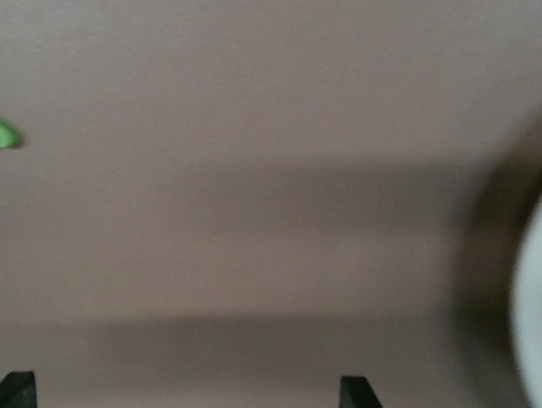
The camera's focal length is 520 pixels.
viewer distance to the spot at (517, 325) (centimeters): 21.4
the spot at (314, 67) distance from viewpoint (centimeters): 21.4
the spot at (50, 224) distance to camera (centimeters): 22.2
